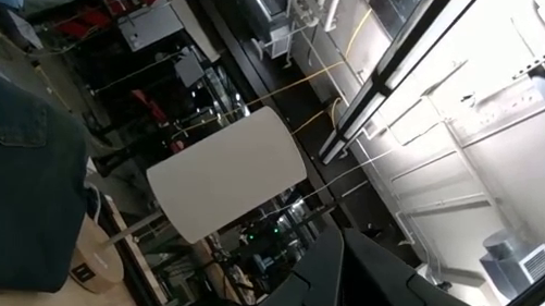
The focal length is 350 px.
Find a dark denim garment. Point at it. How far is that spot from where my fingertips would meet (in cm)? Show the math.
Where the fingertips would meet: pixel (337, 246), depth ≈ 11.0 cm
Dark denim garment: pixel (20, 145), depth ≈ 39.2 cm
Ahead = object depth - fingertip depth = 39.2 - 11.0 = 28.2 cm
Right of the fingertips ≈ -33.0 cm
Down from the fingertips ≈ -6.4 cm
Straight-line distance = √(ahead² + right² + down²) = √(28.2² + (-33.0)² + (-6.4)²) = 43.9 cm
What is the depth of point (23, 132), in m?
0.40
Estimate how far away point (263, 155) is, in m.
0.64
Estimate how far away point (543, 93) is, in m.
1.90
